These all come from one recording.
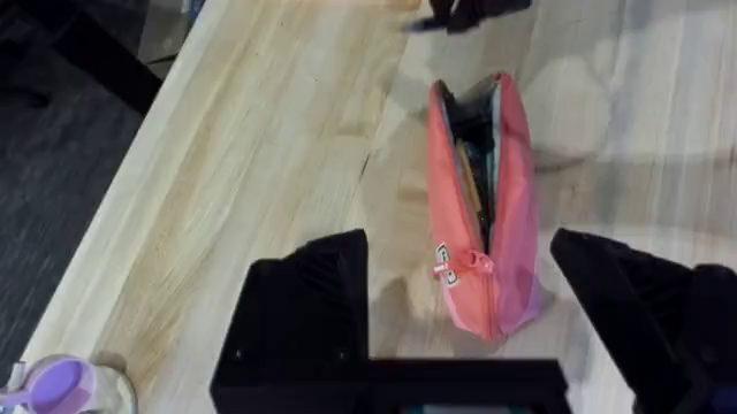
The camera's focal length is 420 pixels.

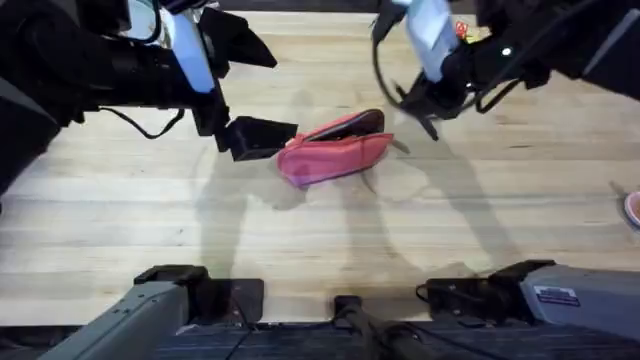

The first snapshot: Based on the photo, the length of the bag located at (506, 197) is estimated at 24 centimeters.
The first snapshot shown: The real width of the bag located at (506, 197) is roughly 9 centimeters.
